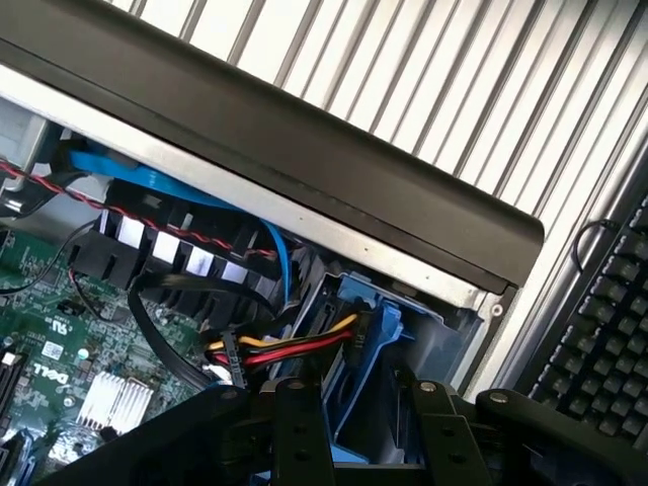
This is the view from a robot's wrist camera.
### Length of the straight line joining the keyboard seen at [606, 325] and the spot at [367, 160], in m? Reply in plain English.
The real-world distance between the keyboard seen at [606, 325] and the spot at [367, 160] is approximately 0.292 m.

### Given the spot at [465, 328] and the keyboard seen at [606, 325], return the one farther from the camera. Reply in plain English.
Of the spot at [465, 328] and the keyboard seen at [606, 325], the more distant from the viewpoint is the keyboard seen at [606, 325].

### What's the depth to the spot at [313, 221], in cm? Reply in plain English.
The depth of the spot at [313, 221] is 15.6 cm.

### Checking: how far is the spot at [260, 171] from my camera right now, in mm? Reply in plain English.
The distance from the camera to the spot at [260, 171] is 152 mm.

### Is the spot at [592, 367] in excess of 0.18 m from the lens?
yes

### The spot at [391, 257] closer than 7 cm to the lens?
no

